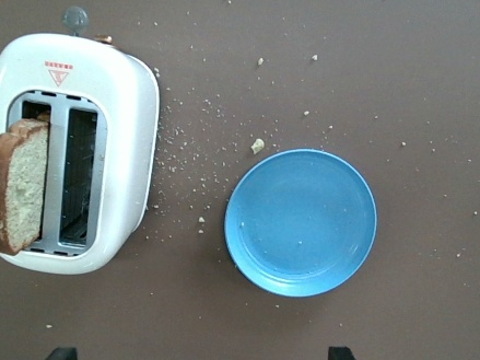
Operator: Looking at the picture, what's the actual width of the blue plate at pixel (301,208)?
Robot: 19.7 centimeters
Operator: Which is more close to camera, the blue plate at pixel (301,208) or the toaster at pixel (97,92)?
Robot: The toaster
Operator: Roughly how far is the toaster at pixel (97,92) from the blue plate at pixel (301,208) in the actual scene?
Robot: 30.4 centimeters
